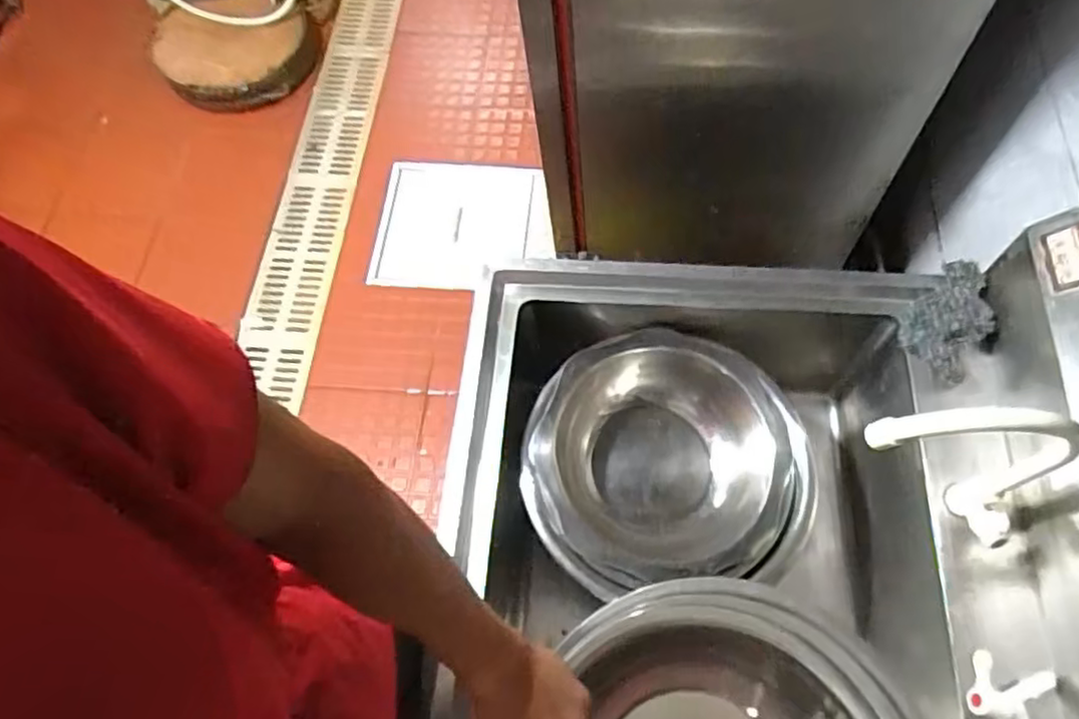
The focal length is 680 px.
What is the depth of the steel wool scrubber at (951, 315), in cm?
86.9
